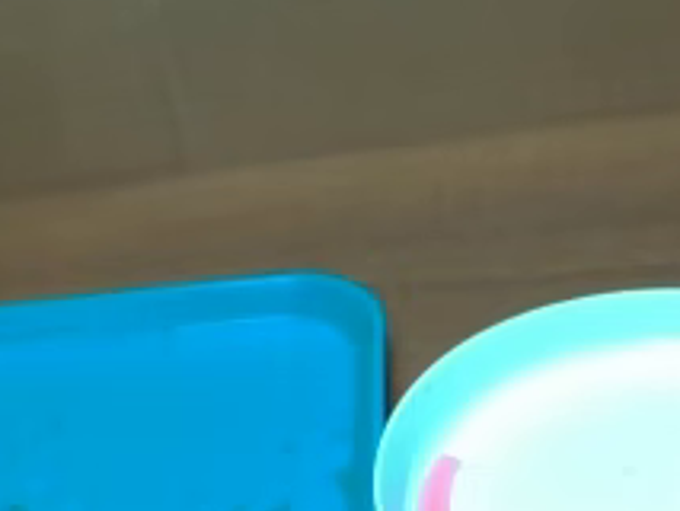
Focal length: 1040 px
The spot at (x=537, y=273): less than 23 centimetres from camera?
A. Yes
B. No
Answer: B
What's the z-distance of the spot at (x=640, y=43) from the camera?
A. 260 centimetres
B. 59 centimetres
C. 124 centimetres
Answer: B
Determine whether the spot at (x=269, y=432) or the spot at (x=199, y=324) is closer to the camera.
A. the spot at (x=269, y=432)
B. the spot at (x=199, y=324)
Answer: A
